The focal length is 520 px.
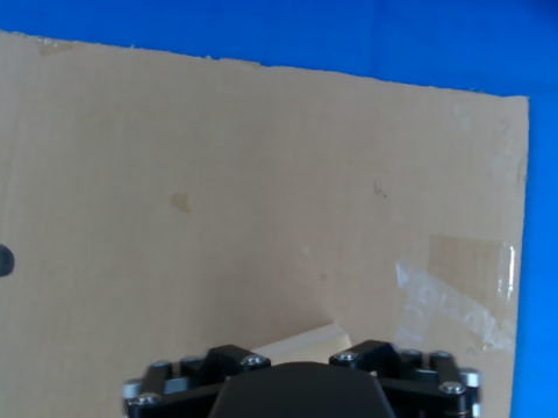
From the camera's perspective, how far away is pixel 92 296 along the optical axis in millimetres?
355

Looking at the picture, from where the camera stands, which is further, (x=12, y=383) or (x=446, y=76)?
(x=446, y=76)

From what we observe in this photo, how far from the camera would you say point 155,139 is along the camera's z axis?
0.369 m

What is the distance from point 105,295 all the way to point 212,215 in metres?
0.088

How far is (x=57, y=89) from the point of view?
372mm

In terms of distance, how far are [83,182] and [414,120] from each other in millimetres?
235

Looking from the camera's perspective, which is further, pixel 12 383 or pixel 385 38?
pixel 385 38

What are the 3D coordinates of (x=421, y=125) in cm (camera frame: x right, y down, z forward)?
(10.2, -6.0, 37.4)

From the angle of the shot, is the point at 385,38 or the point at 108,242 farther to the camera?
the point at 385,38

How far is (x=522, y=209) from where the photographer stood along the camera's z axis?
0.369m

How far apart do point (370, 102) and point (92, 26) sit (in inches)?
8.01

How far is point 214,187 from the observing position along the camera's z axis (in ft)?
1.198

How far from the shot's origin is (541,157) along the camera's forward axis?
37.6 cm

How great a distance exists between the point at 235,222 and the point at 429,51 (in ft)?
0.619

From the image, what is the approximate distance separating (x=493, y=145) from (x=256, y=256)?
0.616 feet

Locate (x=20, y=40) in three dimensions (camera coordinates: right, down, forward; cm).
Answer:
(-17.9, -11.7, 37.6)

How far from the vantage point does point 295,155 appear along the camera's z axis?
1.212ft

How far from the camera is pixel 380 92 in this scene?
1.237 feet

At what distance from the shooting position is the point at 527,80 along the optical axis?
382 mm

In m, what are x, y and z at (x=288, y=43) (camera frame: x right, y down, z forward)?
(0.007, -0.119, 0.381)

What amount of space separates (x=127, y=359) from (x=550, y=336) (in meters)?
0.291
